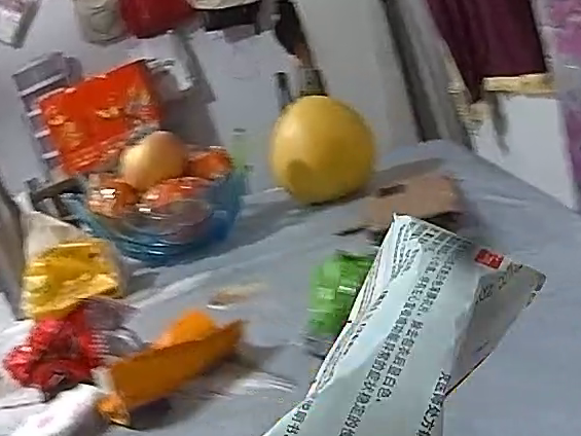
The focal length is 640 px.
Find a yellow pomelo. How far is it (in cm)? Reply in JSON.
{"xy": [321, 148], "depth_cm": 74.8}
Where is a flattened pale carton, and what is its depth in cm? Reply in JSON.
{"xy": [379, 412], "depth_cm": 11.9}
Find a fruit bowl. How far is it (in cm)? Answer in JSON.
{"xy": [166, 212], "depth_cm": 74.3}
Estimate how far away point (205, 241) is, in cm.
77.7
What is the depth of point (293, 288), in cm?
56.0
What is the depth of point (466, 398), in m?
0.32
